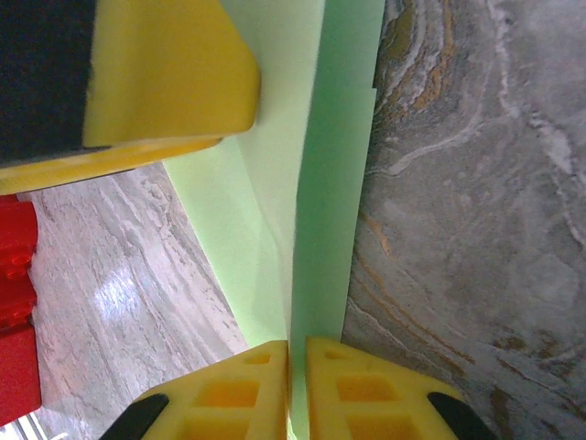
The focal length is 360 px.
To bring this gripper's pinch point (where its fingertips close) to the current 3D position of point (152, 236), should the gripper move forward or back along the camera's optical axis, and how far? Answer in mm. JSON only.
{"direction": "forward", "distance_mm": 43}

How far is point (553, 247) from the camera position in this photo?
0.063 metres

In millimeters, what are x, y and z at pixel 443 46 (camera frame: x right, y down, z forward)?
(29, -34, 69)

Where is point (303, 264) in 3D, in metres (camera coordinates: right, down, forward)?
(0.002, 0.011, 0.091)

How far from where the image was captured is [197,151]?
110mm

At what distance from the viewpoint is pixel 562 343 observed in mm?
64

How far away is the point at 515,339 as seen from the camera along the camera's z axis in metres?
0.068

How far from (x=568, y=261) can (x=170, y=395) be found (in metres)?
0.074

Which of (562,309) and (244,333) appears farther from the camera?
(244,333)

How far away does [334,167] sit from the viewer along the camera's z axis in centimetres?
8.3

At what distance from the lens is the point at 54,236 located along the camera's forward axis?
0.193 m

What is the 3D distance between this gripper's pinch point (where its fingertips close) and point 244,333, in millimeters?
26

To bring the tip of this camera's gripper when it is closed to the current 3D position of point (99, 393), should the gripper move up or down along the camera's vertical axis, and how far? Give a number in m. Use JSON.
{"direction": "down", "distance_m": 0.055}

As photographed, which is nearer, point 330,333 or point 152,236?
point 330,333

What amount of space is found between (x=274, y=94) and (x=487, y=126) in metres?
0.048

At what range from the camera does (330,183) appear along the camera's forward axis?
8.4 centimetres

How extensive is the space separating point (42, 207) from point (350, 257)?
19.0 centimetres

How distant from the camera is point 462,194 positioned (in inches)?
2.78

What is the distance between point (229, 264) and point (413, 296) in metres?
0.057

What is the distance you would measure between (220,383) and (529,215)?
6.7 centimetres

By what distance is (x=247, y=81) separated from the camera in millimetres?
74

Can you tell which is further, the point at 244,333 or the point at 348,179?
the point at 244,333

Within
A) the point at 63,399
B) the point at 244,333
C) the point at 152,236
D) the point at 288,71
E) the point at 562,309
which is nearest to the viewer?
the point at 562,309

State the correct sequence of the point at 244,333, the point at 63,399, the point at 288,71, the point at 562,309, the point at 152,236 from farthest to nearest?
the point at 63,399 > the point at 152,236 > the point at 244,333 > the point at 288,71 > the point at 562,309

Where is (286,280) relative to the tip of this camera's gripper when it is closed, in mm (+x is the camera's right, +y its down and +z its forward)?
(-3, -19, 5)

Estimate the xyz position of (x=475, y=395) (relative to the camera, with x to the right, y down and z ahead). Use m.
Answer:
(0.038, 0.037, 0.074)
